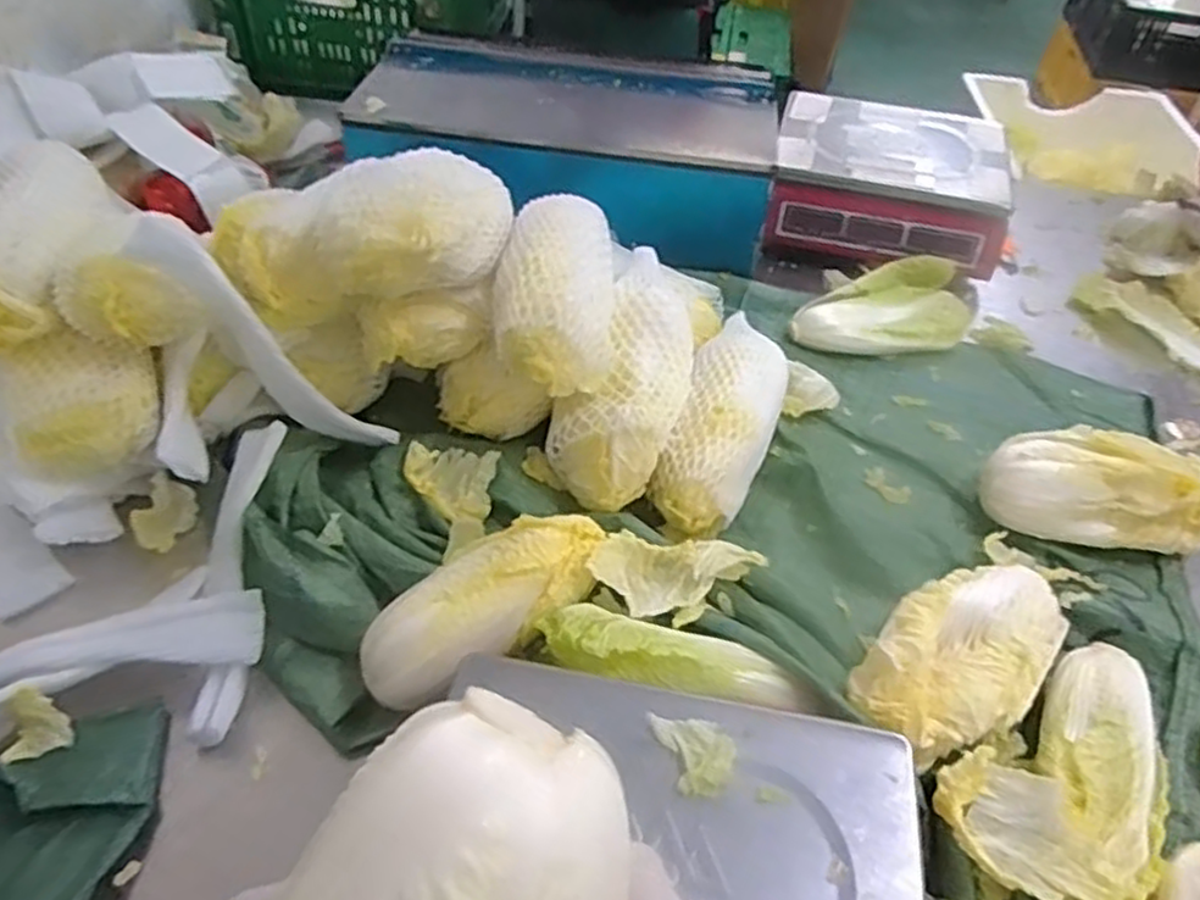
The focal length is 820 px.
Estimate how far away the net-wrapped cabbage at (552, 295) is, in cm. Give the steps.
Opposite edges: (552, 194), (552, 397)
Physical size ≈ 18.0 cm
Size in pixels = 397 - 194 = 203 px
Distance from the camera = focal length * physical size / size in pixels = 820 * 18.0 / 203 = 72.7 cm
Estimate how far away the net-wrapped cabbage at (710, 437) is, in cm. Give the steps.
Opposite edges: (756, 329), (682, 536)
Physical size ≈ 20.7 cm
Size in pixels = sqrt((756 - 682)^2 + (536 - 329)^2) = 220 px
Distance from the camera = focal length * physical size / size in pixels = 820 * 20.7 / 220 = 77.2 cm
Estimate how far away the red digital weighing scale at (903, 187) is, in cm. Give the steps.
Opposite edges: (773, 174), (1013, 209)
Physical size ≈ 31.6 cm
Size in pixels = sqrt((1013 - 773)^2 + (209 - 174)^2) = 243 px
Distance from the camera = focal length * physical size / size in pixels = 820 * 31.6 / 243 = 106.6 cm
